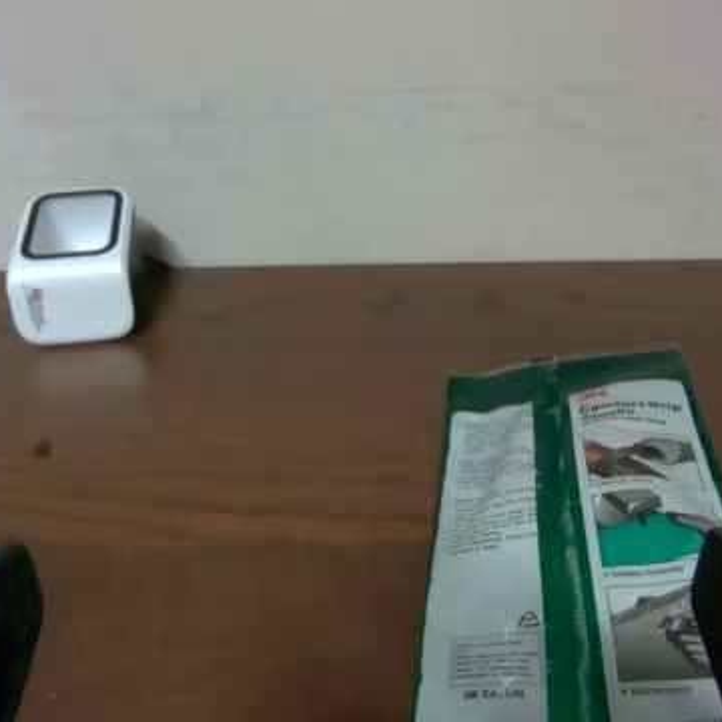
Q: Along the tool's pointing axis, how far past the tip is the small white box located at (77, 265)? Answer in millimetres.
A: About 391 millimetres along the axis.
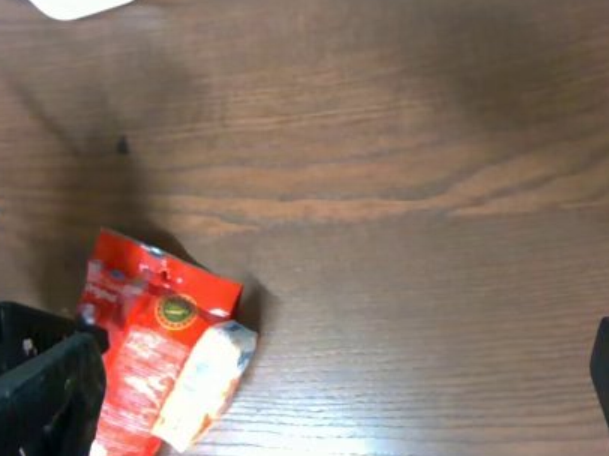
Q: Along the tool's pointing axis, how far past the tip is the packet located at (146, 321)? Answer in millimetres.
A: About 195 millimetres along the axis.
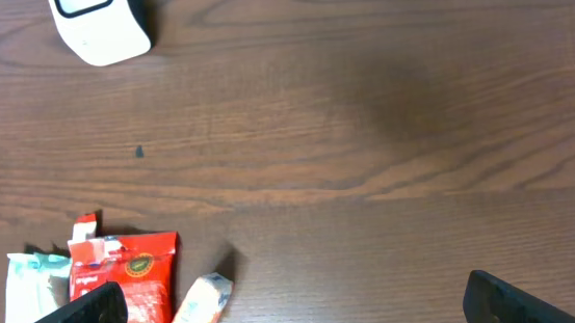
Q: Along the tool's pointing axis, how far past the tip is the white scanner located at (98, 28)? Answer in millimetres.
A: About 341 millimetres along the axis.
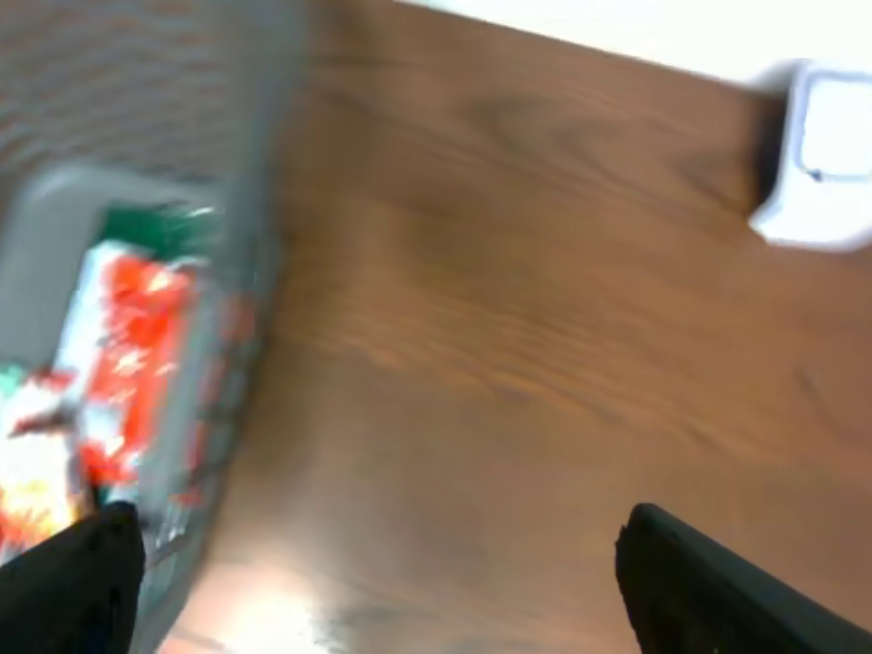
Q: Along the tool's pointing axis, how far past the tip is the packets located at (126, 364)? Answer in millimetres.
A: About 309 millimetres along the axis.
